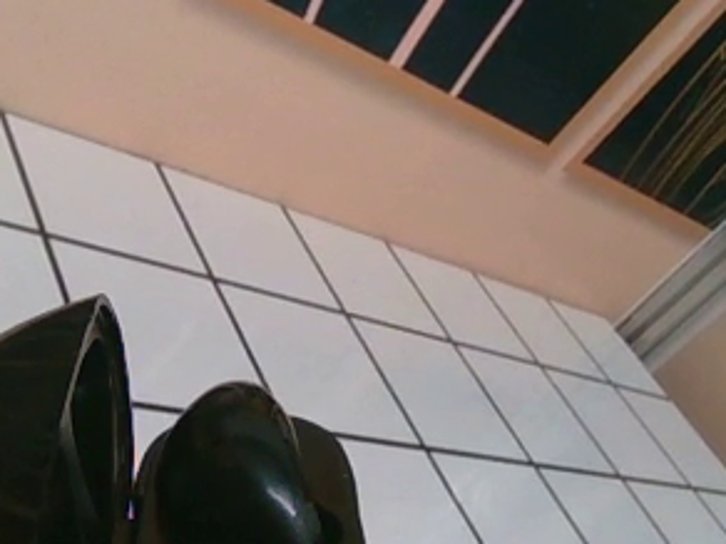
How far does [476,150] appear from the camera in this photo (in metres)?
0.687

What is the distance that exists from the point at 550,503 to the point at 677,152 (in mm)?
342

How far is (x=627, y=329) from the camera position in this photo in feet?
3.073

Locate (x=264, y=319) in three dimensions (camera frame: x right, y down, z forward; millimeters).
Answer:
(-52, 25, 510)

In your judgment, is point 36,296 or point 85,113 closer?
point 36,296

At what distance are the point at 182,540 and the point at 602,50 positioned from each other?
0.642 meters

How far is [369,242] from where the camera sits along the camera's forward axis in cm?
68.7

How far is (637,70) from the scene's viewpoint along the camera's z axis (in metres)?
0.706

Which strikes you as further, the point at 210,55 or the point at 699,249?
the point at 699,249

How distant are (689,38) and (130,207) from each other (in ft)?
1.342

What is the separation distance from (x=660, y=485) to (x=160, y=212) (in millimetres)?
395

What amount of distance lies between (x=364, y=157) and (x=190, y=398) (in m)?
0.268

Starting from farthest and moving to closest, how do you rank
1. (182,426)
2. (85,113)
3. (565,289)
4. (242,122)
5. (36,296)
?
(565,289) → (242,122) → (85,113) → (36,296) → (182,426)

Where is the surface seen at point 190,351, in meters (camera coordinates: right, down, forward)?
(-0.079, 0.036, 0.443)

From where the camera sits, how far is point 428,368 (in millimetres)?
595

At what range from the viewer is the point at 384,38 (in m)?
0.584

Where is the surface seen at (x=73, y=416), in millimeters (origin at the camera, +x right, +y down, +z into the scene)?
(-24, 12, 78)

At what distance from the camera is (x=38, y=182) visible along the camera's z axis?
0.466m

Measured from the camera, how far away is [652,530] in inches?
24.83

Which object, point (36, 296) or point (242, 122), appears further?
point (242, 122)

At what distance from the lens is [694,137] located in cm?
79.2

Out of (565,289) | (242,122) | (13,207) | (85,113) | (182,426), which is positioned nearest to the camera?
(182,426)

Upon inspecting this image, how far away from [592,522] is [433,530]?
0.511 ft
